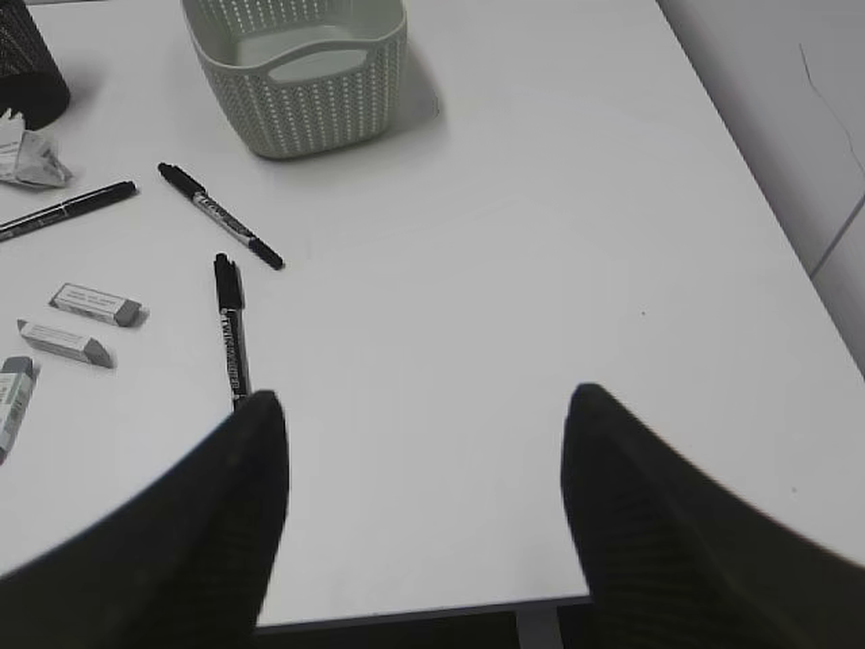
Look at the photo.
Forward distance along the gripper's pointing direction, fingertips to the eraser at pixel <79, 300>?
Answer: 0.291 m
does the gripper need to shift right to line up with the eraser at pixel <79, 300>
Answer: nope
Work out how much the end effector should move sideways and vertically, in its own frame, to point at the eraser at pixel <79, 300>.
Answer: left: 0.216 m, then down: 0.103 m
